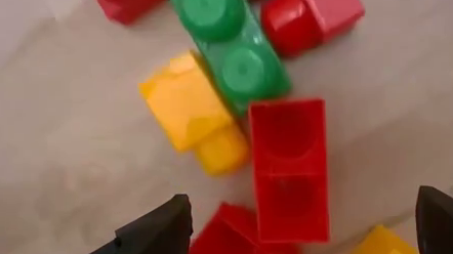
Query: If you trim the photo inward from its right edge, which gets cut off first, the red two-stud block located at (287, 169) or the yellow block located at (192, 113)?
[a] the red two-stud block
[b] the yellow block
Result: [a]
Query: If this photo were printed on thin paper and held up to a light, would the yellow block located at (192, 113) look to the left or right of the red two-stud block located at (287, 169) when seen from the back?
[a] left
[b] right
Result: [b]
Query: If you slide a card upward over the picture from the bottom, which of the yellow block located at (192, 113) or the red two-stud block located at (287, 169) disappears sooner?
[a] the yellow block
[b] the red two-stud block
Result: [b]
